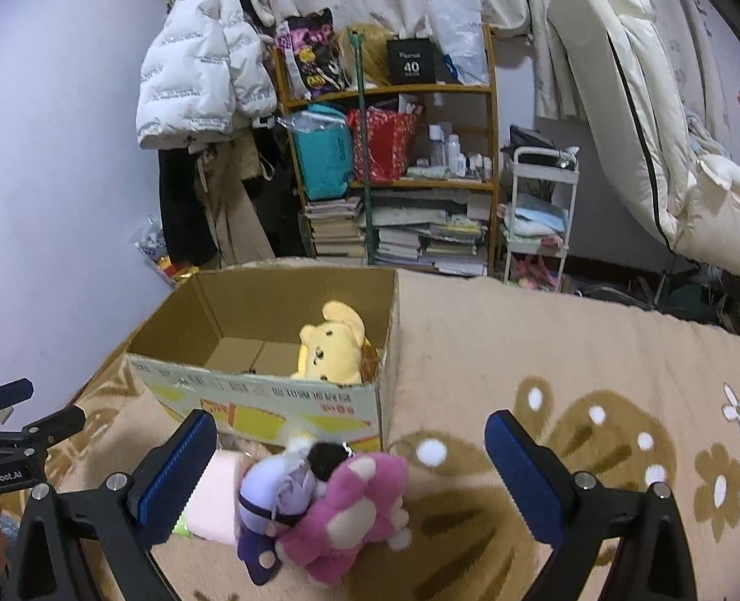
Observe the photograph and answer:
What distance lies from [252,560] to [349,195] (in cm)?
109.4

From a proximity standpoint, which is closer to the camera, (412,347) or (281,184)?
(412,347)

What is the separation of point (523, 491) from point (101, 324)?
1384 millimetres

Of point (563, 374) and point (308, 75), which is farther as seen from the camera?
point (308, 75)

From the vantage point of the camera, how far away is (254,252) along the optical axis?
3.910ft

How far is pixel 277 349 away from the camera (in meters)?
0.39

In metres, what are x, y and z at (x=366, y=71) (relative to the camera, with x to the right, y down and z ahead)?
(0.001, -0.752, 0.858)

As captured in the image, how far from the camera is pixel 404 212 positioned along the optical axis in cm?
111.2

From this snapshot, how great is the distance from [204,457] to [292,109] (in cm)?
114.0

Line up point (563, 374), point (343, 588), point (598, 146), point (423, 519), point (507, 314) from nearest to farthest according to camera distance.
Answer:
point (343, 588) → point (423, 519) → point (563, 374) → point (507, 314) → point (598, 146)

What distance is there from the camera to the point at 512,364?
1.125 ft

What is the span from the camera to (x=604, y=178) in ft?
3.21

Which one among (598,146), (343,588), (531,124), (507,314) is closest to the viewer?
(343,588)

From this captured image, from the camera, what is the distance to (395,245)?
116.5cm

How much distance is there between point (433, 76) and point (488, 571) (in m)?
1.11

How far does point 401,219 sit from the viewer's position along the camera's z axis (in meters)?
1.11

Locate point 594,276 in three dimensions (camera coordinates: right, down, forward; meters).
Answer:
(1.030, -0.126, 1.208)

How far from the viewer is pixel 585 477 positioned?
6.1 centimetres

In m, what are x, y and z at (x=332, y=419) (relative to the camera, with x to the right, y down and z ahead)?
(-0.027, 0.088, 0.226)

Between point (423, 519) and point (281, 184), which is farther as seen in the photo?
point (281, 184)

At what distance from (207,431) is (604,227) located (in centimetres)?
152.0

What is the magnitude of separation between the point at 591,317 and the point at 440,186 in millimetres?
720

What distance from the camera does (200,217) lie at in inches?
39.95
